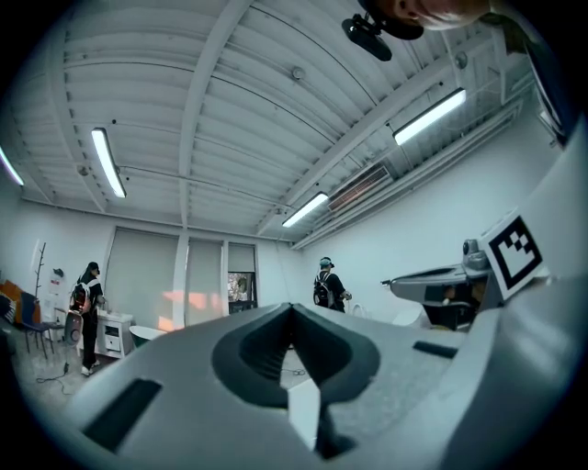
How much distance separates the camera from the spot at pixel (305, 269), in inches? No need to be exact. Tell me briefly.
The spot at pixel (305, 269) appears at a camera distance of 159 inches.

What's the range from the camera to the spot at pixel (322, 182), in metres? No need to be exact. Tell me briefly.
The spot at pixel (322, 182) is at a depth of 2.23 metres.

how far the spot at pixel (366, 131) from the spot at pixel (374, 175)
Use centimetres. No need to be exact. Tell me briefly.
The distance from the spot at pixel (366, 131) to the spot at pixel (374, 175) is 85 centimetres.

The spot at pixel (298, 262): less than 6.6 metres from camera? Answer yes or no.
yes

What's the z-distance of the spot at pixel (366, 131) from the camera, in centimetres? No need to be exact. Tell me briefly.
The spot at pixel (366, 131) is at a depth of 123 centimetres.

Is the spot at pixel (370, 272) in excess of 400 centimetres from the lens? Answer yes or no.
no

